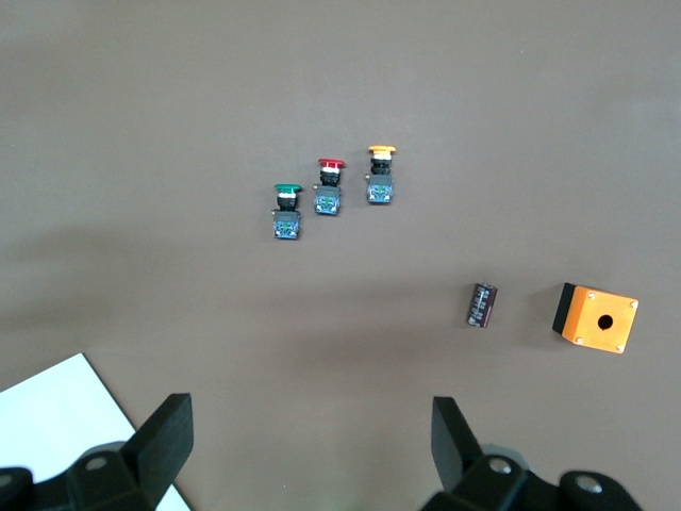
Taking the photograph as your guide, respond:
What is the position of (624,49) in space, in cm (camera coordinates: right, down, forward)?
(39.5, -29.2, 57.5)

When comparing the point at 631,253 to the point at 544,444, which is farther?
the point at 544,444

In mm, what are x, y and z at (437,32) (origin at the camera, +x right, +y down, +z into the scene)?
(134, -319, 580)

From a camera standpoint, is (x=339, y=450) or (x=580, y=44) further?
(x=339, y=450)

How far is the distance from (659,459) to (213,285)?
762 mm

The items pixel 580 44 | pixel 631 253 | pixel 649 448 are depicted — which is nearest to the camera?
pixel 580 44

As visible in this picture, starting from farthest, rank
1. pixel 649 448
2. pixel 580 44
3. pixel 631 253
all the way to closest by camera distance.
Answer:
pixel 649 448 > pixel 631 253 > pixel 580 44

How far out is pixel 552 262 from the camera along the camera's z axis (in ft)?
2.029

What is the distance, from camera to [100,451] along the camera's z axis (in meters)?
0.125

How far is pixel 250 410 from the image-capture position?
0.667 meters

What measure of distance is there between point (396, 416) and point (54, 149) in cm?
67.4

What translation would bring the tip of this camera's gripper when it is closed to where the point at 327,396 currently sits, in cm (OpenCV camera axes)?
(-1.5, 16.4, 49.6)

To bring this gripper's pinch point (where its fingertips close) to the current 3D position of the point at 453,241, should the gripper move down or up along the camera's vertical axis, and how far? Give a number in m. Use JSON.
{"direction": "up", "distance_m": 0.084}

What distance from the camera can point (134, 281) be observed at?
645 millimetres

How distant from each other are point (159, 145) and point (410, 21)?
0.408 meters

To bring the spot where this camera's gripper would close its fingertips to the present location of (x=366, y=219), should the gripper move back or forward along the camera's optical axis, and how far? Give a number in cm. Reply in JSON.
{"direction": "forward", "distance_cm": 45.6}

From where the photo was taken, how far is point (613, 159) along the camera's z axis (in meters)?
0.595

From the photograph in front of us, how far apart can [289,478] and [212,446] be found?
14.0 centimetres

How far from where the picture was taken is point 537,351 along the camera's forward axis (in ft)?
2.093

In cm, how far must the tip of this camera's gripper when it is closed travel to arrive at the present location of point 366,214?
47.4

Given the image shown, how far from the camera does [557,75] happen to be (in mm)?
582

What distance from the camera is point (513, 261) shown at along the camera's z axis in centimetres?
62.0

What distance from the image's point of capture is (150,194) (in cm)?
62.6

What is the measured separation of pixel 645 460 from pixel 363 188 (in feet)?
2.056

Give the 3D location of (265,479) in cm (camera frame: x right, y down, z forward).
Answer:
(-13.0, 37.2, 68.3)

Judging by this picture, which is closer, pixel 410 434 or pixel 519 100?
pixel 519 100

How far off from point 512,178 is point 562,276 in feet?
0.551
